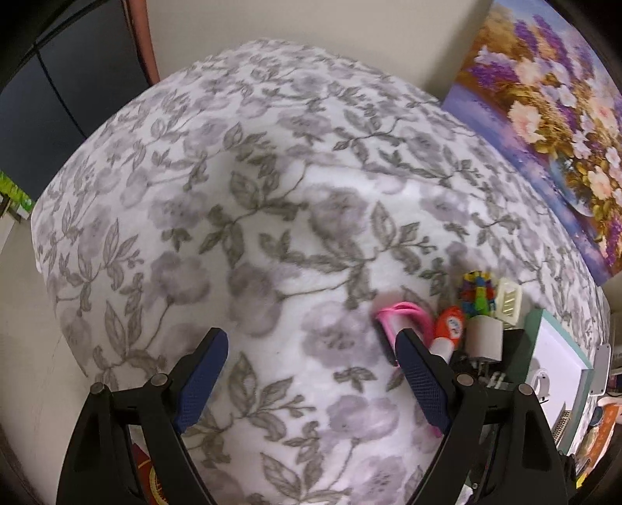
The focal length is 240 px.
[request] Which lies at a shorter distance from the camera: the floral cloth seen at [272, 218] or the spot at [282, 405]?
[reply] The spot at [282, 405] is closer to the camera.
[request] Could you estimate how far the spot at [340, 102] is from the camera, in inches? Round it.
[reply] 12 in.
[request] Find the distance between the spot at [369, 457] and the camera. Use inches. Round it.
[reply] Close to 6 in.
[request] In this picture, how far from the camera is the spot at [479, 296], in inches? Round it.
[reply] That's 7 in.
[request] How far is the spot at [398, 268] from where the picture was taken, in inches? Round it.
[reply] I'd say 8 in.
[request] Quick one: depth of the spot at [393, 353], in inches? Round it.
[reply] Maybe 7 in.
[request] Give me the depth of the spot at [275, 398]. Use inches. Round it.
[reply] It's roughly 7 in from the lens.
